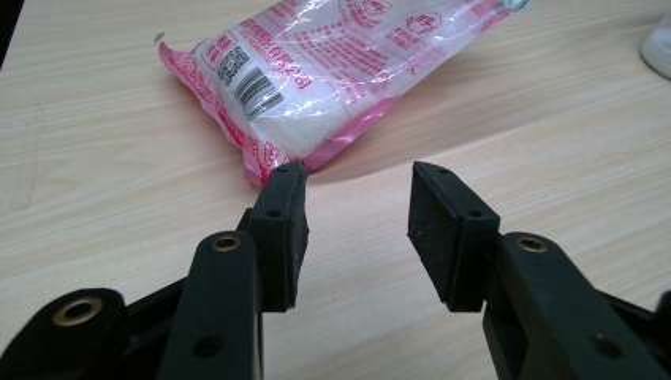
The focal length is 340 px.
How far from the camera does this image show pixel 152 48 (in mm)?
271

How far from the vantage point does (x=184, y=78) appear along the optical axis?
0.224m

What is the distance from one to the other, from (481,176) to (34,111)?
0.942 ft

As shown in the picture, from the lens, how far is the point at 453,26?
0.195 meters

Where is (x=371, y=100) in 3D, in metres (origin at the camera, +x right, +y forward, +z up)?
(0.019, 0.184, 0.048)

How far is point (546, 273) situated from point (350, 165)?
14.6 centimetres

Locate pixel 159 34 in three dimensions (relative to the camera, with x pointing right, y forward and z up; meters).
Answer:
(-0.147, 0.283, 0.130)

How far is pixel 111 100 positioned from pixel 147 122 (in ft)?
0.125

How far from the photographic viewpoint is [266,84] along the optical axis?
180mm

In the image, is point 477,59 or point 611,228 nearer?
point 611,228

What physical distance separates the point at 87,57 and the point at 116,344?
0.938 ft

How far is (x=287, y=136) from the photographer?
0.176m

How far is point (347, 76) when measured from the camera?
18.3cm

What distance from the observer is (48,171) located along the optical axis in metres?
0.194

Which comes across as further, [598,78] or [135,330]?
[598,78]

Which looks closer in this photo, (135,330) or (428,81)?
(135,330)

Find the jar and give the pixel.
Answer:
(655, 48)

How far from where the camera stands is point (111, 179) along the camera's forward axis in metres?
0.192
